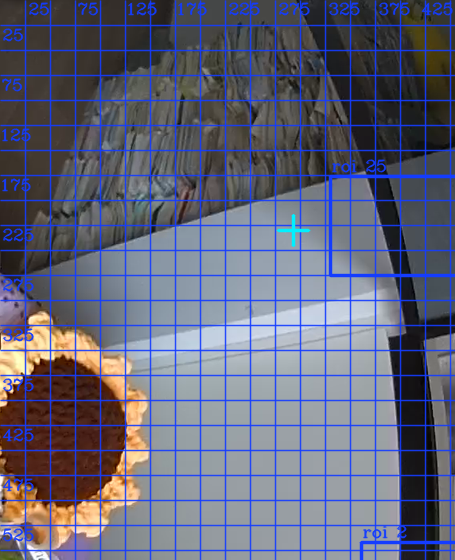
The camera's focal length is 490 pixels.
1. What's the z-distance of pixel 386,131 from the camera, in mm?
434 millimetres.
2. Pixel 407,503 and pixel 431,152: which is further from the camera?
Pixel 407,503.
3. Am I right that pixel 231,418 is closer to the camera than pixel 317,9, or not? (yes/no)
No.
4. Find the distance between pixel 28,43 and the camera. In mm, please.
1354 millimetres.
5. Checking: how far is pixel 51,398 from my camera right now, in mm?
373 millimetres.
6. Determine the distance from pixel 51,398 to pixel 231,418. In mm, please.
385 millimetres.
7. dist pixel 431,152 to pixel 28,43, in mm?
1375 millimetres.
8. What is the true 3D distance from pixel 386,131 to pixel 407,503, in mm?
436 millimetres.
